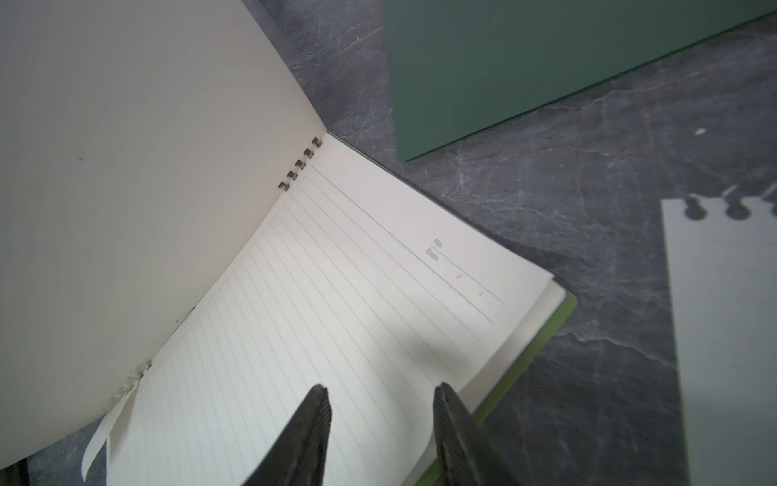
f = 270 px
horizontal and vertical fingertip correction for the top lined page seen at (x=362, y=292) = Left: 0.010 meters, up: 0.005 meters
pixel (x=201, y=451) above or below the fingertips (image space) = Below
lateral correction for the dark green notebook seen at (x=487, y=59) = Right
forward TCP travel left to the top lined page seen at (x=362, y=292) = 0.050 meters
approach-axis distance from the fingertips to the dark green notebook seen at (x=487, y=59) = 0.123 meters
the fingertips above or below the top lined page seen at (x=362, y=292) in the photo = Below
